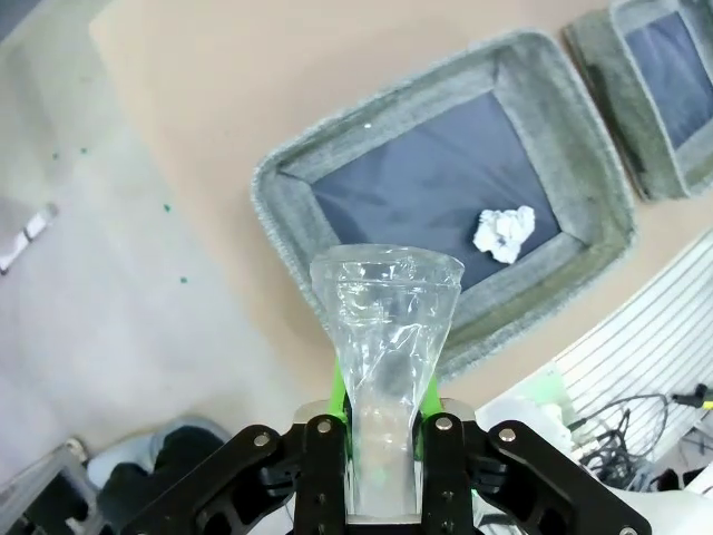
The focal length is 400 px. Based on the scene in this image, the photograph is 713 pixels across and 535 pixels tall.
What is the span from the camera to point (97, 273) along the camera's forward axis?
47.02 inches

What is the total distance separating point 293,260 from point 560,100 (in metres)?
0.273

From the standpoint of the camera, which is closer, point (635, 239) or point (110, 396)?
point (635, 239)

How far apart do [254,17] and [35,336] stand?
5.116 feet

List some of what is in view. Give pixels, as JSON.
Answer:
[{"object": "crushed clear plastic bottle", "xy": [384, 307]}]

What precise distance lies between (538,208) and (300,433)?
0.354m

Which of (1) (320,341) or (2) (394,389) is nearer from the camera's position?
(2) (394,389)

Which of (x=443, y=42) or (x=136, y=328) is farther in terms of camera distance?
(x=136, y=328)

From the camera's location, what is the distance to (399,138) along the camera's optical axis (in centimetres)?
36.0

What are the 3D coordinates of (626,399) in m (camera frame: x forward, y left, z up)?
(0.600, -0.480, -0.228)

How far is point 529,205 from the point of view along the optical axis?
379 millimetres

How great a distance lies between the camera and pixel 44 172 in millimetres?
1129

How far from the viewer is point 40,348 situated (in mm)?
1221

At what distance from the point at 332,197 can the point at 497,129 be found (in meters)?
0.174

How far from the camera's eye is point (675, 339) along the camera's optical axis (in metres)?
0.594

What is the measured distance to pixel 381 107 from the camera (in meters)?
0.330

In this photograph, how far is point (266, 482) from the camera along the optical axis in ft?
0.319

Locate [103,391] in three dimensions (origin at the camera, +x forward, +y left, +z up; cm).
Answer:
(126.4, 97.8, -44.4)
